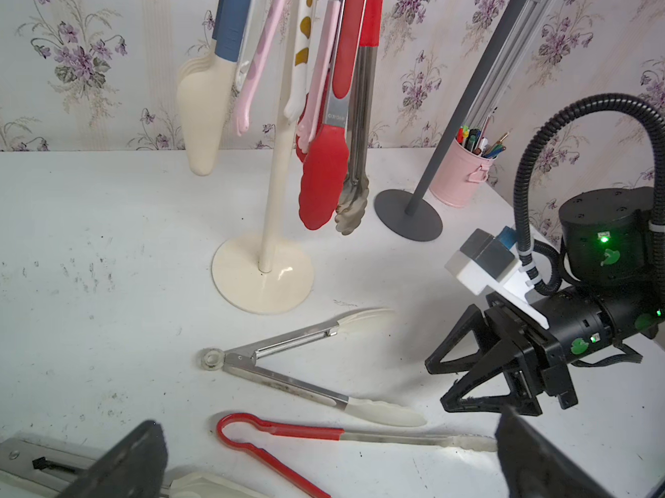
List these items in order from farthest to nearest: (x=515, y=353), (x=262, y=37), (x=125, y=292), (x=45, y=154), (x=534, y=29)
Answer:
(x=534, y=29) > (x=45, y=154) > (x=125, y=292) > (x=515, y=353) > (x=262, y=37)

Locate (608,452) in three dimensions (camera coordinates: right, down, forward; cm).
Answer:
(34.8, 24.1, 42.9)

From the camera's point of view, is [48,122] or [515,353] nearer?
[515,353]

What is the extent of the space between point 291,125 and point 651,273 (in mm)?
326

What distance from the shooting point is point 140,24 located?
1.593 ft

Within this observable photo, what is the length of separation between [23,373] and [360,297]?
373mm

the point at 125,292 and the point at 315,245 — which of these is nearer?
the point at 125,292

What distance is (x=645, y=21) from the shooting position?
0.625 m

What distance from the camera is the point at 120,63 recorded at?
1.651ft

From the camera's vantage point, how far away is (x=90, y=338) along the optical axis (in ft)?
1.158

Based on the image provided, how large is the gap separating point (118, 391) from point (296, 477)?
187 millimetres

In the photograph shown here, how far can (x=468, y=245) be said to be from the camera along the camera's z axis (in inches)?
11.92

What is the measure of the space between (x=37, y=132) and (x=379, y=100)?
2.085 feet

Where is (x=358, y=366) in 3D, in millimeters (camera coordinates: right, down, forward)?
(32, 134, 415)

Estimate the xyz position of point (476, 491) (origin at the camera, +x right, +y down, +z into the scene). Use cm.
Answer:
(15.0, 23.6, 35.5)

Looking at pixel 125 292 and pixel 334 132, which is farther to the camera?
pixel 125 292

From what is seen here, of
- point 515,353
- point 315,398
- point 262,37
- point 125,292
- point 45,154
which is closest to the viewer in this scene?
point 262,37

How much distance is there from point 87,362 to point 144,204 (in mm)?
232

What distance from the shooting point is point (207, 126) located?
281 millimetres

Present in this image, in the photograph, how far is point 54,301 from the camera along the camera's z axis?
0.368 metres

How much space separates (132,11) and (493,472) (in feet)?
2.349

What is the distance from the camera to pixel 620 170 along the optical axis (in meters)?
0.688

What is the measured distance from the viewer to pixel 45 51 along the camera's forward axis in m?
0.455
